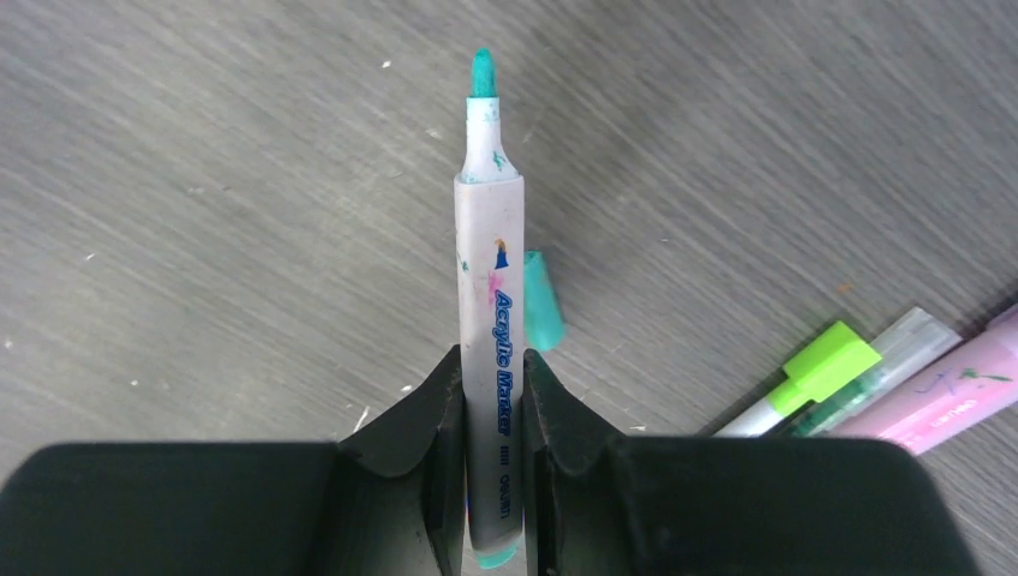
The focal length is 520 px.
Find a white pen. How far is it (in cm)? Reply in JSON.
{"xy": [489, 180], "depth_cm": 8.9}
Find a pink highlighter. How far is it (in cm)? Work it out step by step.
Pixel: (963, 389)
Edge pixels: (923, 371), (963, 430)
Size in pixels = √((963 - 923)² + (430 - 371)²) = 71 px
Real size ≈ 2.3 cm
Depth = focal length · real size / size in pixels = 520 · 2.3 / 71 = 16.8 cm
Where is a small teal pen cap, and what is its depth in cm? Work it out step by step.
Pixel: (542, 315)
Edge pixels: (543, 257), (545, 350)
Size in pixels = √((545 - 543)² + (350 - 257)²) = 93 px
Real size ≈ 3.0 cm
Depth = focal length · real size / size in pixels = 520 · 3.0 / 93 = 16.8 cm
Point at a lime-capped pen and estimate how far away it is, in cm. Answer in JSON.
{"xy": [839, 357], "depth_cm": 16.3}
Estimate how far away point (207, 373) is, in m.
0.189
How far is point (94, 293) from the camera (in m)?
0.175
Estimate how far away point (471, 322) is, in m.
0.097
